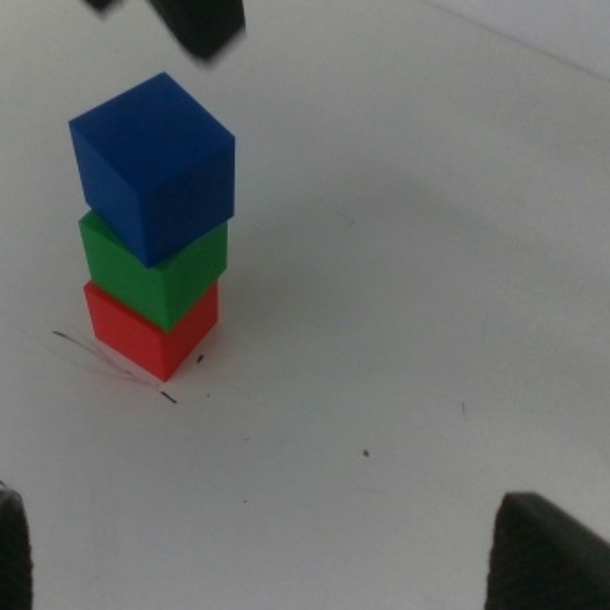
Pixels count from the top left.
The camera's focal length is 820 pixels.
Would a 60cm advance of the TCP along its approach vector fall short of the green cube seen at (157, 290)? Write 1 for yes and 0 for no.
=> 0
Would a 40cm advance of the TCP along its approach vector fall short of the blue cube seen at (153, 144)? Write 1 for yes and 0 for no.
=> 0
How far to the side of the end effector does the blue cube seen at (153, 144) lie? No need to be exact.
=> Left: 3cm.
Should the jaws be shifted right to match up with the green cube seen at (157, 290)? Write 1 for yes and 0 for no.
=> 0
